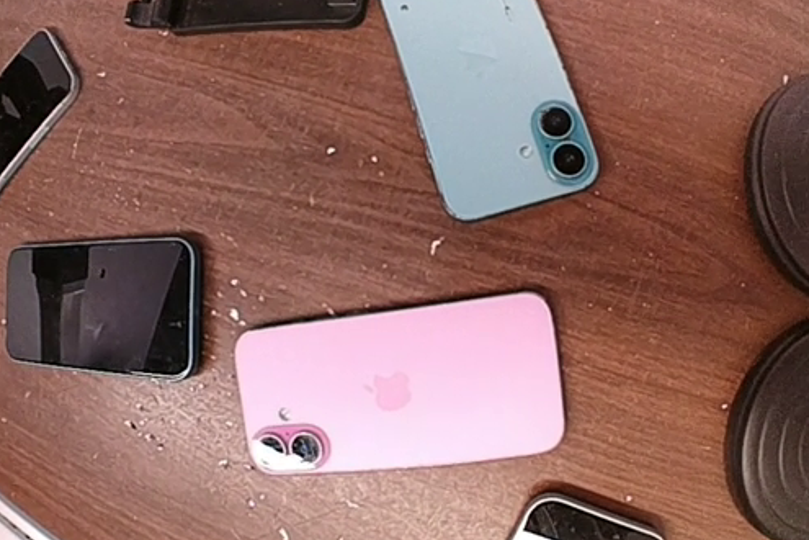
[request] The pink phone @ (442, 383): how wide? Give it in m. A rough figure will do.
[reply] 0.07 m
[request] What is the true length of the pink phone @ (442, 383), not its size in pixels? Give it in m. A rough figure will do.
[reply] 0.14 m
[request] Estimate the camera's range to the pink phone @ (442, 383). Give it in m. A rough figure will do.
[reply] 0.24 m
